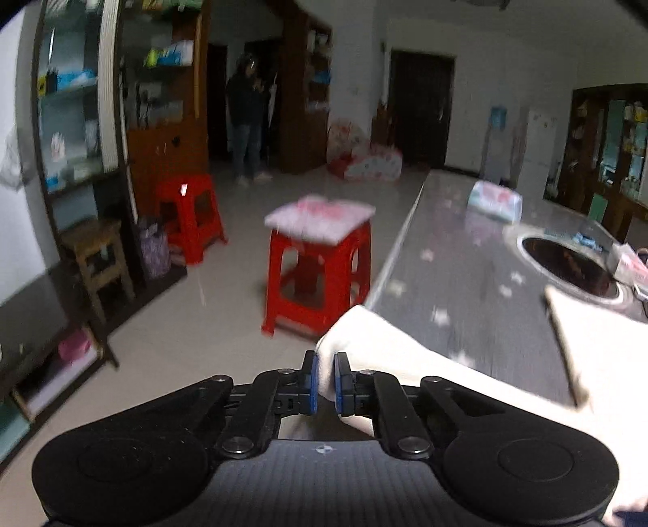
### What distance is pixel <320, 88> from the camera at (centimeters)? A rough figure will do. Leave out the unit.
349

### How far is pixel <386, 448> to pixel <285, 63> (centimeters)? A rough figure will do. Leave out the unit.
401

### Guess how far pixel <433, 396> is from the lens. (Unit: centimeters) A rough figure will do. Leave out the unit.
8

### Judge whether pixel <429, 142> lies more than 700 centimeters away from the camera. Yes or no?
No.

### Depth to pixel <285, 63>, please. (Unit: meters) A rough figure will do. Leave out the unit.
2.93

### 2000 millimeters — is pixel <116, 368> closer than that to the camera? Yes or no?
Yes.

